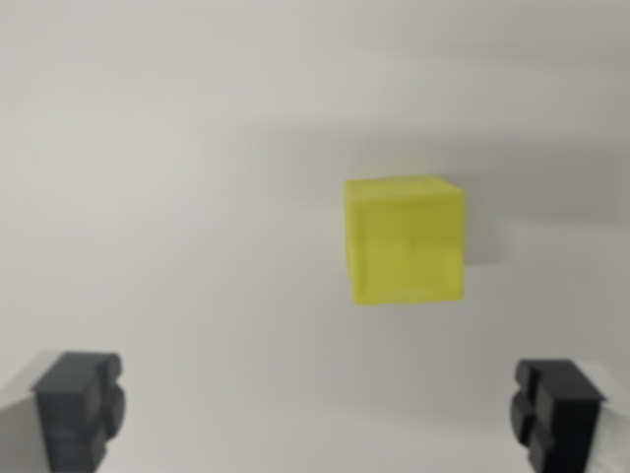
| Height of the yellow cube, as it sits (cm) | 5.1 |
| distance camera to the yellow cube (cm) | 24.2 |
